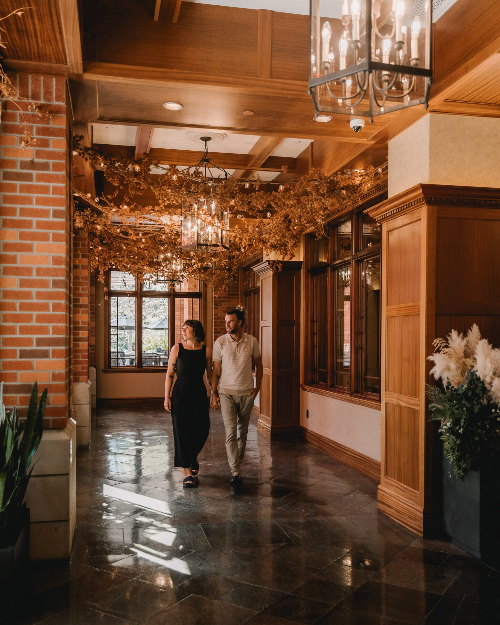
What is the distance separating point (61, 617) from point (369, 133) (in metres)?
3.94

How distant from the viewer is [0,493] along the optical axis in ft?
8.15

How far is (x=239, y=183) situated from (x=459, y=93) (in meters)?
2.30

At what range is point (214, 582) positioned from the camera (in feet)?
9.14

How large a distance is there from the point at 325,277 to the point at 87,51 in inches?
171

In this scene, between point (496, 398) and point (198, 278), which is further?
point (198, 278)

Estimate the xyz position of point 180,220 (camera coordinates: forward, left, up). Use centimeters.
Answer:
(673, 94, 124)

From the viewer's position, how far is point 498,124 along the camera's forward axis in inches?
148

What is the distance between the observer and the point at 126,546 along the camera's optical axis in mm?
3273

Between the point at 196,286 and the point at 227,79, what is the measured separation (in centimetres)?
844

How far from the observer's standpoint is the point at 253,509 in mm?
4023

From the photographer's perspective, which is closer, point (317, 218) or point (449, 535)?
point (449, 535)

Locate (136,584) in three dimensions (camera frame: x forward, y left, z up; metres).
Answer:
(2.75, 0.62, -1.50)

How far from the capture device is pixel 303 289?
23.5 ft

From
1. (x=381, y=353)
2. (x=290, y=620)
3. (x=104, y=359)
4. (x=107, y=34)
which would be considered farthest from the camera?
(x=104, y=359)

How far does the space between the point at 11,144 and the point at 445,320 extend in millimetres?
3085

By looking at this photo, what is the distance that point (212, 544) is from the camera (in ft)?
10.8

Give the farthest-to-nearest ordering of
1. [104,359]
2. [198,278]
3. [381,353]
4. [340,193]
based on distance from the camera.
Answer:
1. [104,359]
2. [198,278]
3. [340,193]
4. [381,353]

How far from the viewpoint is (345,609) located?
100 inches

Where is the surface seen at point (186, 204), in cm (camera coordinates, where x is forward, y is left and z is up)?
(476, 61, 102)

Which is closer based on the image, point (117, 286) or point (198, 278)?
point (198, 278)

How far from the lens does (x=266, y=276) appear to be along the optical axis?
7.33 meters

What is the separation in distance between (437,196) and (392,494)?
7.60 ft
